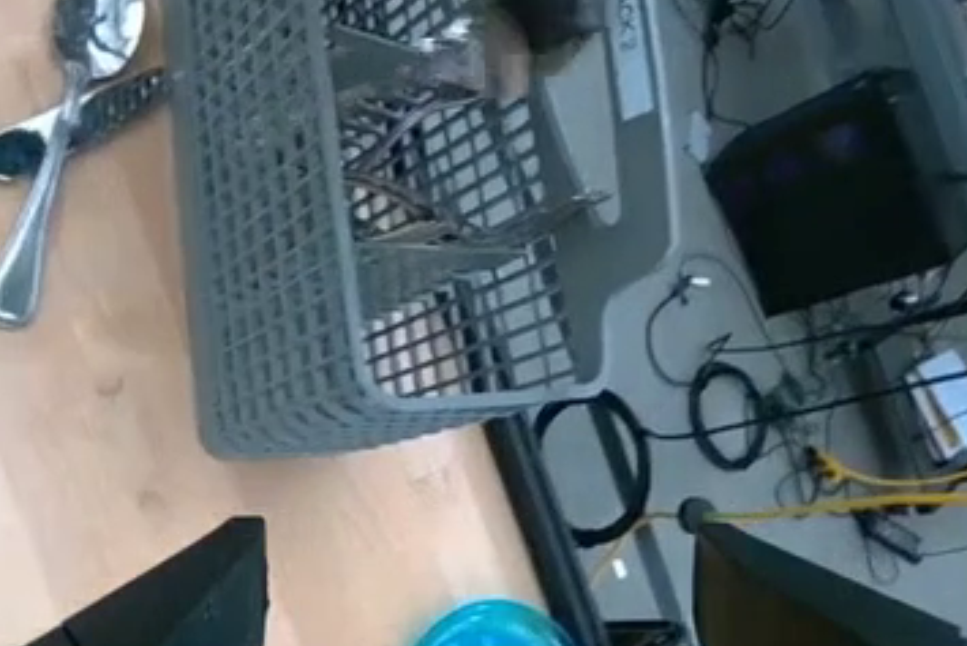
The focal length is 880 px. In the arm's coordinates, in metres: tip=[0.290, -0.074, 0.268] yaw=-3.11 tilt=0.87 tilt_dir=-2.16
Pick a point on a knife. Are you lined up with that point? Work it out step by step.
Knife: at (1, 159)
Spot straight below the gripper: (8, 633)
Offset right in the image ≈ -0.031 m
Offset up in the image ≈ 0.189 m
Image right, in the arm's axes = (cos(yaw), sin(yaw)) = (cos(-3.11), sin(-3.11)) = (-1.000, -0.032)
Image up, in the arm's axes = (-sin(yaw), cos(yaw)) = (0.032, -1.000)
Move = offset right × image right + offset up × image up = -0.031 × (-1.000, -0.032) + 0.189 × (0.032, -1.000) = (0.037, -0.188) m
New position = tip + move = (0.290, -0.074) + (0.037, -0.188) = (0.327, -0.262) m
Distance to move = √(0.037² + (-0.188)²) = 0.192 m
Lined up (within 0.02 m)? 0.192 ≥ 0.02, so no
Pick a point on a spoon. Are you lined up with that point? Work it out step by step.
Spoon: at (99, 12)
Spot straight below the gripper: (8, 633)
Offset right in the image ≈ -0.004 m
Offset up in the image ≈ 0.265 m
Image right, in the arm's axes = (cos(yaw), sin(yaw)) = (cos(-3.11), sin(-3.11)) = (-1.000, -0.032)
Image up, in the arm's axes = (-sin(yaw), cos(yaw)) = (0.032, -1.000)
Move = offset right × image right + offset up × image up = -0.004 × (-1.000, -0.032) + 0.265 × (0.032, -1.000) = (0.012, -0.265) m
New position = tip + move = (0.290, -0.074) + (0.012, -0.265) = (0.302, -0.339) m
Distance to move = √(0.012² + (-0.265)²) = 0.265 m
Lined up (within 0.02 m)? 0.265 ≥ 0.02, so no
